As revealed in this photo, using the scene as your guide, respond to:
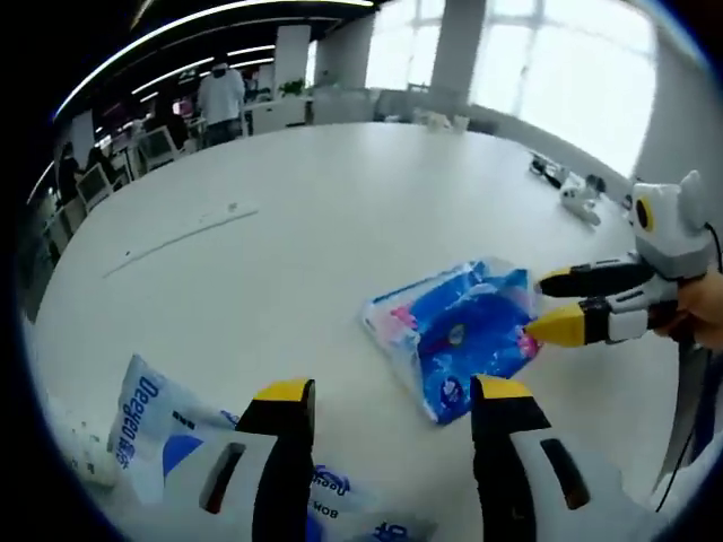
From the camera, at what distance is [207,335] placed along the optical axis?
0.149m

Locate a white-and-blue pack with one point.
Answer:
[158,424]

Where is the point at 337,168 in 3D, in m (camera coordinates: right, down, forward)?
(-0.087, -0.197, 0.391)

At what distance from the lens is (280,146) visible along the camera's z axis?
497mm

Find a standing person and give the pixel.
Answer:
[221, 99]

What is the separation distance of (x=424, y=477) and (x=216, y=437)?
12.8cm

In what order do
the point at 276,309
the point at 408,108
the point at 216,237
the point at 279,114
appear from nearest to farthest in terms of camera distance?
the point at 276,309 < the point at 216,237 < the point at 408,108 < the point at 279,114

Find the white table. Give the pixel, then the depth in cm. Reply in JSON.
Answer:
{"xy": [282, 237], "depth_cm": 24.0}

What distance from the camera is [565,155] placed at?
4.299 feet

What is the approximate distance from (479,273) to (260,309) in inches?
7.65

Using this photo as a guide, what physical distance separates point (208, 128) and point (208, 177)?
7.260ft

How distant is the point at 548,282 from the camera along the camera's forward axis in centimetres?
19.7

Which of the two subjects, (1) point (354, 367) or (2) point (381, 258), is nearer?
(1) point (354, 367)

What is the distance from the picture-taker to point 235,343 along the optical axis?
0.494 feet

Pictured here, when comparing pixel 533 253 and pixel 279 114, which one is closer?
pixel 533 253

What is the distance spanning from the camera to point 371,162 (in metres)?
0.429

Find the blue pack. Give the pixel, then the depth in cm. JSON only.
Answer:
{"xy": [458, 339], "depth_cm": 16.2}

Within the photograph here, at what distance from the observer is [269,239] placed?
23.7 cm

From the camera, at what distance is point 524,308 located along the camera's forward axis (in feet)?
0.609

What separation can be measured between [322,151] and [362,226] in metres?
0.317

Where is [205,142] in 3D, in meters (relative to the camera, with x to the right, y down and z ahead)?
(-1.842, -1.388, 1.620)
